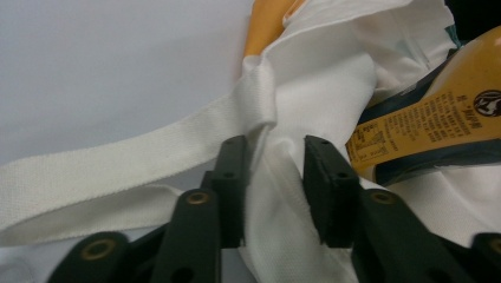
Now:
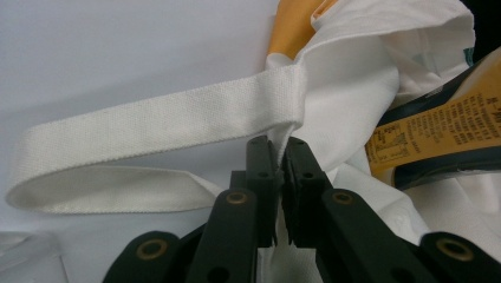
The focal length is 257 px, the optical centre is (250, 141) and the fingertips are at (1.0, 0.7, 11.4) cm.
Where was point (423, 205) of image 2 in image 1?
[408, 200]
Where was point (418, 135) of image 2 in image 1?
[395, 133]
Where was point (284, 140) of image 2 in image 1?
[259, 142]
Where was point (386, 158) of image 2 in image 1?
[366, 157]
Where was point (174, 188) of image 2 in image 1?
[153, 201]
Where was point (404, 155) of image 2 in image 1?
[383, 153]
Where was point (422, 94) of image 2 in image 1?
[398, 91]
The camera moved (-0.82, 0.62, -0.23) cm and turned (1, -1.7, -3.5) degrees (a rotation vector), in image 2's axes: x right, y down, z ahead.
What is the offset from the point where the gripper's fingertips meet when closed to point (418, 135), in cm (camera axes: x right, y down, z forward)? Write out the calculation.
Same point in image 1: (395, 133)
Lens distortion: small
Corrected for the turn = (395, 133) rotated by (-1, 1.7, 3.5) degrees = (405, 147)
Disparity in x = 405 − 418 = -13 px
Pixels from centre = 405 − 250 = 155 px
Depth = (focal length × move right − pixels from centre × move ahead) ÷ disparity = (257 × (-0.82) − 155 × (-0.23)) ÷ (-13) = (-210.74 − (-35.65)) ÷ (-13) = -175.09 ÷ (-13) = 13.5 cm
Right of the camera = (x − centre x) × depth ÷ focal length = (418 − 250) × 13.5 ÷ 257 = 8.8 cm
Down from the camera = (y − centre y) × depth ÷ focal length = (135 − 141) × 13.5 ÷ 257 = -0.3 cm
From the fingertips = (right, down, depth) − fingertips = (8.8, -0.3, 13.5) − (1.0, 0.7, 11.4) = (7.8, -1.0, 2.1) cm
Between the fingers? no
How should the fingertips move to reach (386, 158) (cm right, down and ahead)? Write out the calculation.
Same point in image 1: (366, 157)
Lens distortion: small
Corrected for the turn = (366, 157) rotated by (-1, 1.7, 3.5) degrees = (374, 169)
Disparity in x = 374 − 386 = -12 px
Pixels from centre = 374 − 250 = 124 px
Depth = (focal length × move right − pixels from centre × move ahead) ÷ disparity = (257 × (-0.82) − 124 × (-0.23)) ÷ (-12) = (-210.74 − (-28.52)) ÷ (-12) = -182.22 ÷ (-12) = 15.2 cm
Right of the camera = (x − centre x) × depth ÷ focal length = (386 − 250) × 15.2 ÷ 257 = 8.0 cm
Down from the camera = (y − centre y) × depth ÷ focal length = (158 − 141) × 15.2 ÷ 257 = 1.0 cm
From the fingertips = (right, down, depth) − fingertips = (8.0, 1.0, 15.2) − (1.0, 0.7, 11.4) = (7.0, 0.3, 3.8) cm
Between the fingers? no
